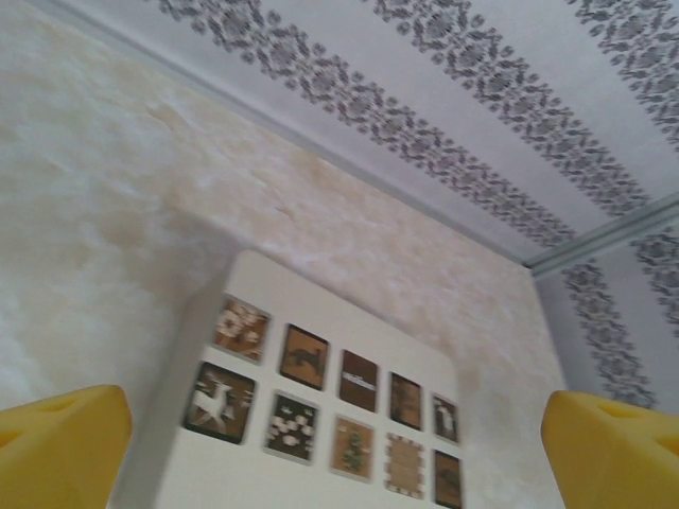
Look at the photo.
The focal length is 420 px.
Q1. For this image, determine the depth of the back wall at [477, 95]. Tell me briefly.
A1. The camera is 0.542 m from the back wall at [477, 95].

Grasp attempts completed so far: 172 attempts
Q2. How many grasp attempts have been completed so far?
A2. 172 attempts

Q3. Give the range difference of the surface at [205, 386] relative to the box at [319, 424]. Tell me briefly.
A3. Something like -0.038 m.

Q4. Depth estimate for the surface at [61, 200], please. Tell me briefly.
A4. 0.317 m.

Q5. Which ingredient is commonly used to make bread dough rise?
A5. Yeast

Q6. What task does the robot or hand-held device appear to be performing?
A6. It appears to be approaching a pale box, possibly to grasp it.

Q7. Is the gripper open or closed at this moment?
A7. The gripper is open.

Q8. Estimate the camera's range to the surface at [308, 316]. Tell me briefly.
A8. Estimated at 0.312 m.

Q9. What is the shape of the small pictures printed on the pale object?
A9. Squares with rounded corners

